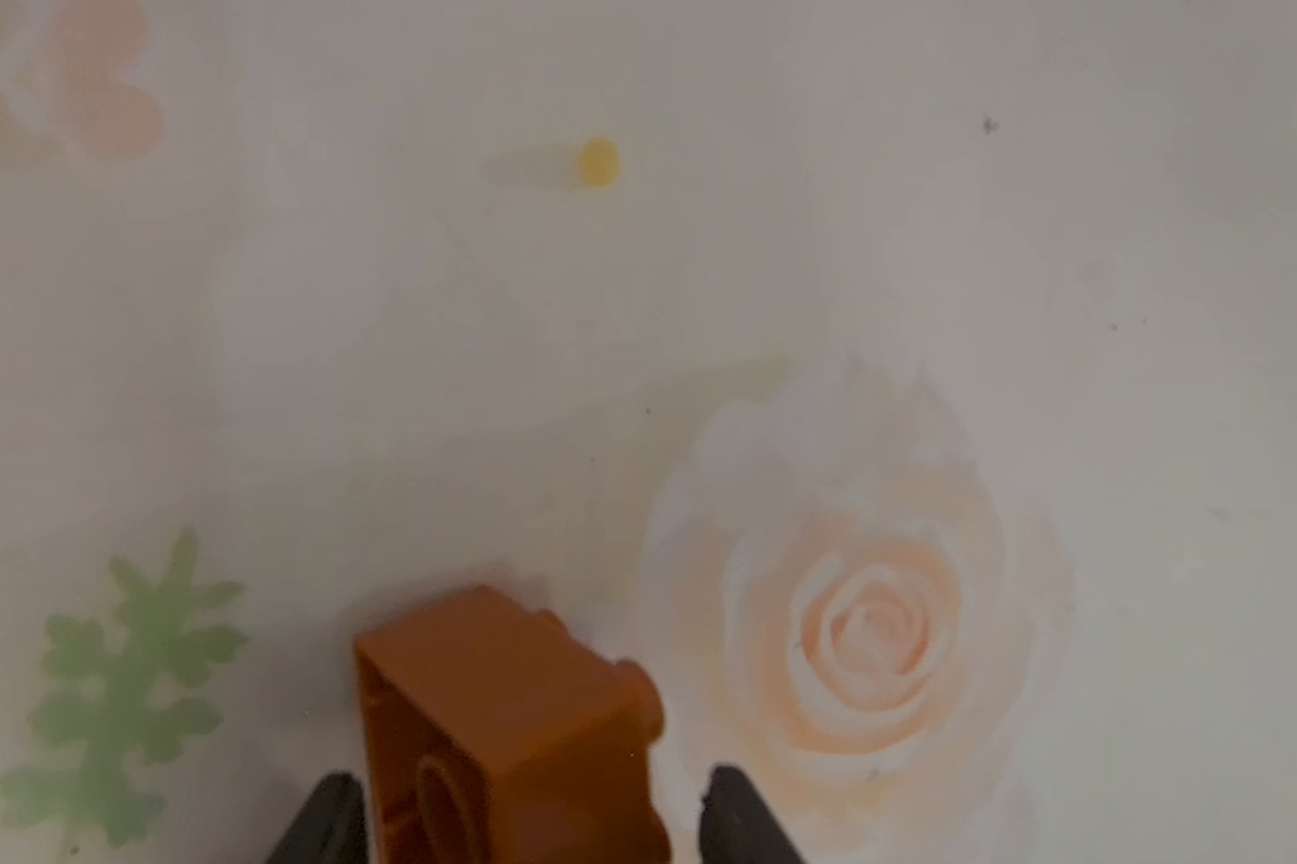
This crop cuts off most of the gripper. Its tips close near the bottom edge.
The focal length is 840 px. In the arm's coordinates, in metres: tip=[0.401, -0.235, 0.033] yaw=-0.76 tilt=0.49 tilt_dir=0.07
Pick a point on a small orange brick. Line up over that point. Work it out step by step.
Small orange brick: pixel (507, 724)
Spot straight below the gripper: (540, 823)
Error right in the picture ~ -0.006 m
Error up in the picture ~ 0.016 m
Picture right, in the arm's axes = (cos(yaw), sin(yaw)) = (cos(-0.76), sin(-0.76)) = (0.725, -0.689)
Picture up, in the arm's axes = (-sin(yaw), cos(yaw)) = (0.689, 0.725)
Move = error right * picture right + error up * picture up = -0.006 * (0.725, -0.689) + 0.016 * (0.689, 0.725) = (0.007, 0.016) m
New position = tip + move = (0.401, -0.235) + (0.007, 0.016) = (0.408, -0.219) m
Length of the move = sqrt(0.007**2 + 0.016**2) = 0.017 m
Lined up before the move (within 0.02 m)? 0.017 < 0.02, so yes
